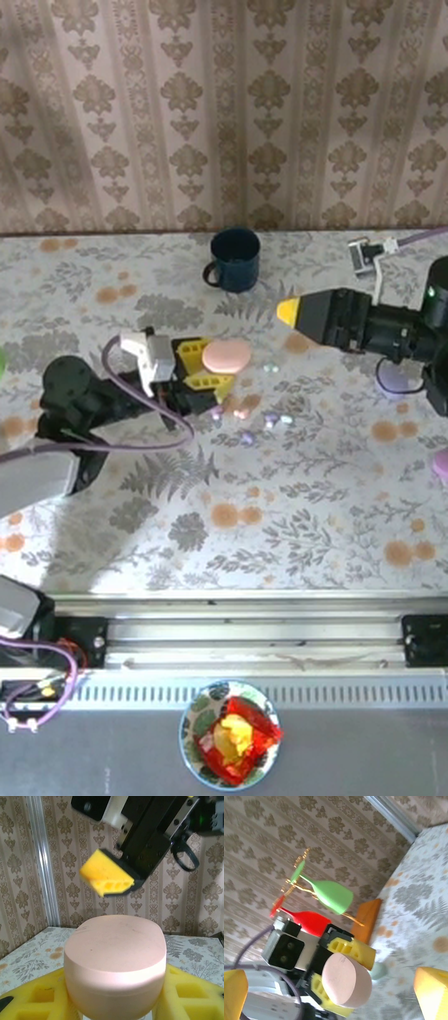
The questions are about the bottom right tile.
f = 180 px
Say whether the pink case at (x=347, y=980) is less than 4.7 centimetres from the pincer tips. Reply YES or NO. NO.
